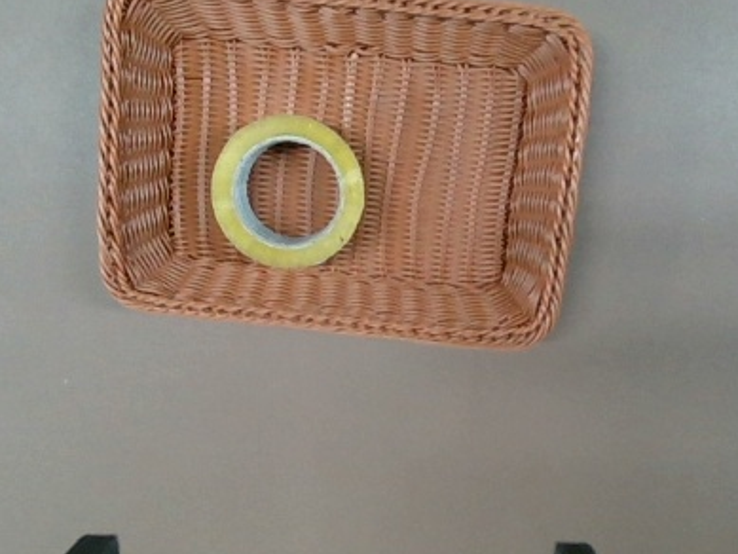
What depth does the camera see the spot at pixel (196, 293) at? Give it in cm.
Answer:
57.0
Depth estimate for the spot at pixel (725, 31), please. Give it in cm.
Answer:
56.8
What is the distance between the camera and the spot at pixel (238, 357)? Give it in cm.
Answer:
62.1
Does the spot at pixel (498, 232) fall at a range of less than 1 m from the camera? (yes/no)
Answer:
Yes.
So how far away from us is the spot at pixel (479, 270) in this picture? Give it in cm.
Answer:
60.1
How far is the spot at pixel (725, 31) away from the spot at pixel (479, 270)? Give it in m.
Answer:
0.265
